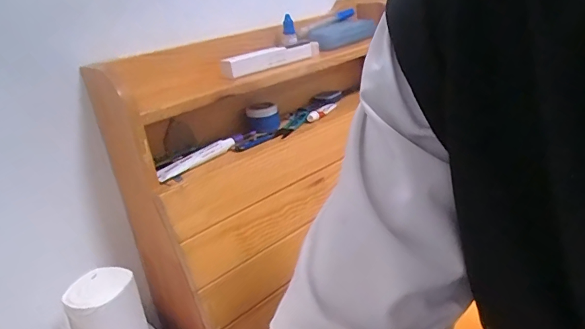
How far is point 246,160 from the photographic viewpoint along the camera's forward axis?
1.915ft

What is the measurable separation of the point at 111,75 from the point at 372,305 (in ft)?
1.28

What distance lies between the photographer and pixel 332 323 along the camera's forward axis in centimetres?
29.4

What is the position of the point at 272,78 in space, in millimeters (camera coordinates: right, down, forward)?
(-29, -127, 643)

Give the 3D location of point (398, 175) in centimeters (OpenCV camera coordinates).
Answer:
(6.9, 0.7, 28.5)

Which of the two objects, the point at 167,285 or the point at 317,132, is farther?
the point at 317,132

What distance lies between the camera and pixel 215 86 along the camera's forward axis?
68.0 cm

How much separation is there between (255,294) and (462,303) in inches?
12.95

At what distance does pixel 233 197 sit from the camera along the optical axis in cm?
55.6

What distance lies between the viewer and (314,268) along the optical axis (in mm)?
320

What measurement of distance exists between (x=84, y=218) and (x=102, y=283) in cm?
12.4

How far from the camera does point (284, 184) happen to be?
60.6 centimetres

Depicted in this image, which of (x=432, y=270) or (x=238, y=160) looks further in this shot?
(x=238, y=160)

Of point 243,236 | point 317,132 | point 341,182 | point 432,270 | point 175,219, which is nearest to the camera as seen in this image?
point 432,270

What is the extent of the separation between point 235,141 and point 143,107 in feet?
0.46

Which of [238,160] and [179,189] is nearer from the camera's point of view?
[179,189]

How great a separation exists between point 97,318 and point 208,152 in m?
0.24

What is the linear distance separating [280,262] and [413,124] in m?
0.37

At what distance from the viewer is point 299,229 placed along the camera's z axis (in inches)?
24.21

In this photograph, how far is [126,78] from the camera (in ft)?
1.72

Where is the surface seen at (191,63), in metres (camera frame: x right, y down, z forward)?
(-0.147, -0.147, 0.629)

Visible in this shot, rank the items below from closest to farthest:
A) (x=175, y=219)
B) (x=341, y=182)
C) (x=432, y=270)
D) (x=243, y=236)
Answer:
(x=432, y=270) < (x=341, y=182) < (x=175, y=219) < (x=243, y=236)

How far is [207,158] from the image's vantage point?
58.7 cm
